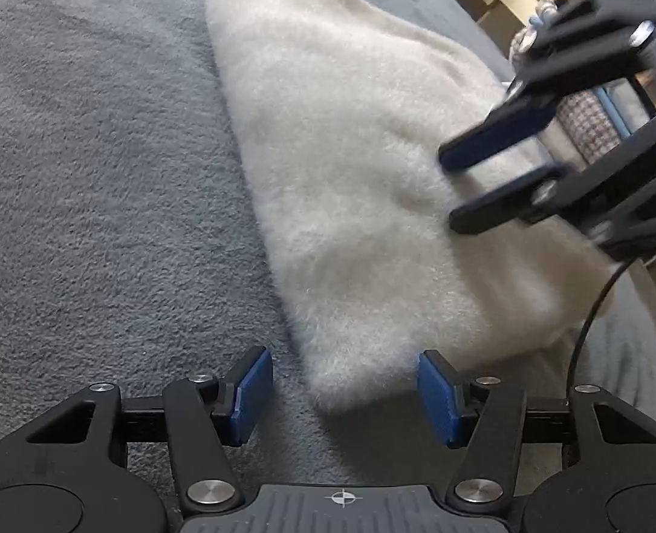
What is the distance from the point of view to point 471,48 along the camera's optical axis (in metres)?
0.638

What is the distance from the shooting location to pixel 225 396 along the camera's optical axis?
10.4 cm

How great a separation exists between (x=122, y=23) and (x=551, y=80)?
0.215 m

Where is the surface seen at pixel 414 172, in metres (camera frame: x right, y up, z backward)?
(0.036, 0.039, -0.185)

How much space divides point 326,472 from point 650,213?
13.5 centimetres

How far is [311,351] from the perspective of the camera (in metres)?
0.158

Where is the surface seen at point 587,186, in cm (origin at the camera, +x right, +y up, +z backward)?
(8.2, 2.5, -12.5)

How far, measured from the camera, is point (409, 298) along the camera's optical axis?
16.7 cm

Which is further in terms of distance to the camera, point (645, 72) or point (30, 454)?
point (645, 72)

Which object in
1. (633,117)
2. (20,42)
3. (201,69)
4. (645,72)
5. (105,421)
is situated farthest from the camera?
(633,117)

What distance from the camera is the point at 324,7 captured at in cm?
25.8

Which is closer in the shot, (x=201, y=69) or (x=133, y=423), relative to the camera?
(x=133, y=423)

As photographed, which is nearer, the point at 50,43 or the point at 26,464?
the point at 26,464

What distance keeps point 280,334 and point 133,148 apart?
0.097 m

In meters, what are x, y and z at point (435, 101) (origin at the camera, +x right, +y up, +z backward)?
(0.057, 0.088, -0.227)

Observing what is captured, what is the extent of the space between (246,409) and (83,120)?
136mm

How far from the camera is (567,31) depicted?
144 mm

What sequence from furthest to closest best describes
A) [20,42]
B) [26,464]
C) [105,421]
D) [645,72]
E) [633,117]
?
[633,117] → [20,42] → [645,72] → [105,421] → [26,464]

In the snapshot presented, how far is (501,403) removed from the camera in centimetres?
9.1

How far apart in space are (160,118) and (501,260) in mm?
166

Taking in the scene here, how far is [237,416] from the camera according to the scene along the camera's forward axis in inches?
3.91

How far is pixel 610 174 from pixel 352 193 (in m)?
0.095

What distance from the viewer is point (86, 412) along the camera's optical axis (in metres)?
0.084
